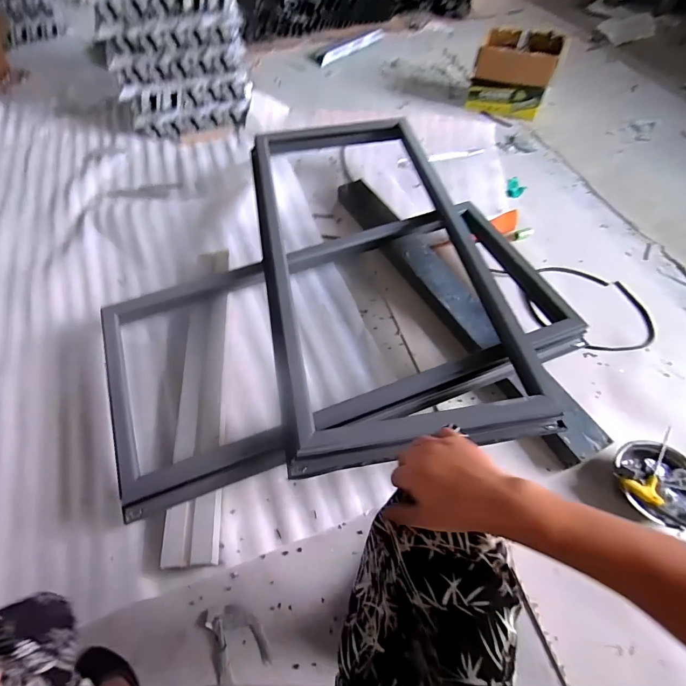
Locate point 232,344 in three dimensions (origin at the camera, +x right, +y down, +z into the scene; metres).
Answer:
(-0.319, 0.007, 1.078)

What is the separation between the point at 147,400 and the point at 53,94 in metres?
1.80

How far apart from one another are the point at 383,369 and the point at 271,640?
660mm

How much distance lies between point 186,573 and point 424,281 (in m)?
0.99

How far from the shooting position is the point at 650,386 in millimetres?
1030

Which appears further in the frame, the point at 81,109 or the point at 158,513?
the point at 81,109

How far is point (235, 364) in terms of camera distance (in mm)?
1042

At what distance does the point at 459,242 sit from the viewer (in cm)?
109.5

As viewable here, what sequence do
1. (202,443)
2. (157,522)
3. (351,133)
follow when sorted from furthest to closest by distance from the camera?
(351,133)
(202,443)
(157,522)

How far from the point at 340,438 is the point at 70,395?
729mm

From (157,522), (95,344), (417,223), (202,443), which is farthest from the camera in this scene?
(417,223)

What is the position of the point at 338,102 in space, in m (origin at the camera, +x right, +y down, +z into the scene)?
(-0.029, -1.134, 1.874)

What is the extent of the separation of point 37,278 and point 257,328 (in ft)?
2.42

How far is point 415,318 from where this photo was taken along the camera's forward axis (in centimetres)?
118.2

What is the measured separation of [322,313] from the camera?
114.3cm

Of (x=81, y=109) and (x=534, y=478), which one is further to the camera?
(x=81, y=109)

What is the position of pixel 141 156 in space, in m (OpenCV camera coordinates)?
(-0.843, -0.775, 1.592)

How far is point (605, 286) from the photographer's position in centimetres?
126.7

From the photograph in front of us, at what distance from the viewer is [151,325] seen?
108.7 centimetres

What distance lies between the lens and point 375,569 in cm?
43.8

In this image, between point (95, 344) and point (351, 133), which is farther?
point (351, 133)

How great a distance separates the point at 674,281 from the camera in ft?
4.21

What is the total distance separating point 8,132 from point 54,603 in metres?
2.09
